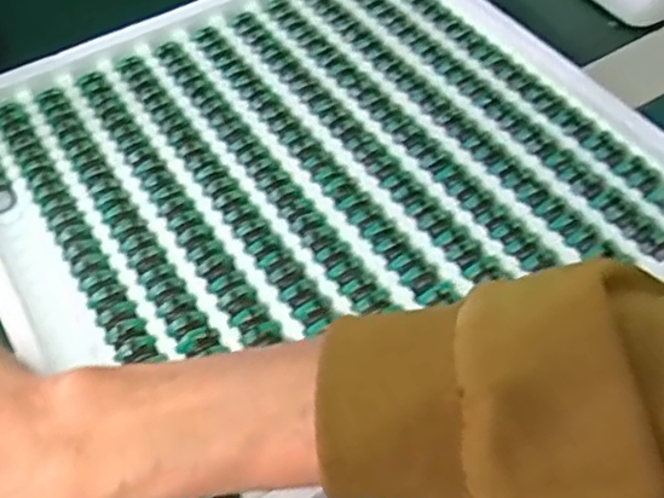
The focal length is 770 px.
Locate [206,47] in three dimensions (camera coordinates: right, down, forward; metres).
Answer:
(-0.074, -0.119, 0.446)

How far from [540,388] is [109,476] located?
0.12 metres

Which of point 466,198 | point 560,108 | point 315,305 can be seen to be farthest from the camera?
point 560,108

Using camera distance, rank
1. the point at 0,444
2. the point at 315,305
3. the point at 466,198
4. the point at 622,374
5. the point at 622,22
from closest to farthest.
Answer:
the point at 622,374 < the point at 0,444 < the point at 315,305 < the point at 466,198 < the point at 622,22

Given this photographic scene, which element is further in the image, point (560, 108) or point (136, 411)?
point (560, 108)

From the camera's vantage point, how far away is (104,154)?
0.39m

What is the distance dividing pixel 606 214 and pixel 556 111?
69 millimetres

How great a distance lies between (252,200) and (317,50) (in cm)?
12.1

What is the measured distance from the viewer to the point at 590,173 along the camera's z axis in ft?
1.32

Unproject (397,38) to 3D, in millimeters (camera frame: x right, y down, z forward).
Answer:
(37, -124, 458)

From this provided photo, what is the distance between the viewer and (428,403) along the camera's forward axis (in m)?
0.22

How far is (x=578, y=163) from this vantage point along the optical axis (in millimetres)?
406

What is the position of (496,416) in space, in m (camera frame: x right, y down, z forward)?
(0.041, 0.043, 0.213)

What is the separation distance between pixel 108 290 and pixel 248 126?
0.12 m

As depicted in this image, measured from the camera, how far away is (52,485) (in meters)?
0.23

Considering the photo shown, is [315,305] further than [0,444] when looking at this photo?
Yes

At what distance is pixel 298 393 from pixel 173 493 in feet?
0.16

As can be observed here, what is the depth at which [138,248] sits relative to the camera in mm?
358

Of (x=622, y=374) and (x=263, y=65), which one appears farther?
(x=263, y=65)

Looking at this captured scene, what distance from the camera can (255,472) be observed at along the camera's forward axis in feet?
0.76

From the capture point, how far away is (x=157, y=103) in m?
0.42

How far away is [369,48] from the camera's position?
45.1 cm

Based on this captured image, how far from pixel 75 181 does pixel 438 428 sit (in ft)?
0.78
